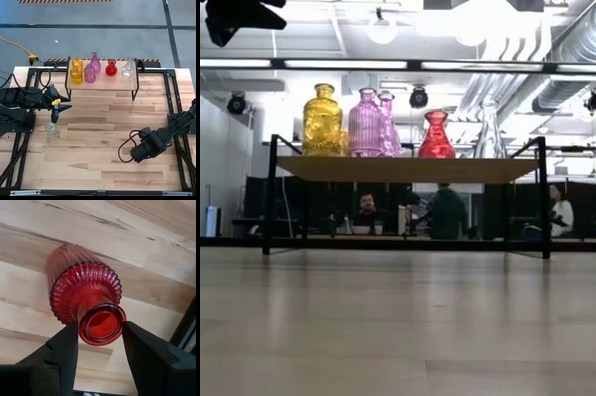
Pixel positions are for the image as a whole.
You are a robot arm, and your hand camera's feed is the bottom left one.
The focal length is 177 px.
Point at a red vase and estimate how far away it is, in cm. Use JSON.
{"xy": [87, 309], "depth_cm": 11.2}
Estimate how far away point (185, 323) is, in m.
0.274
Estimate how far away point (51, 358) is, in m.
0.063
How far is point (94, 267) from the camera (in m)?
0.134
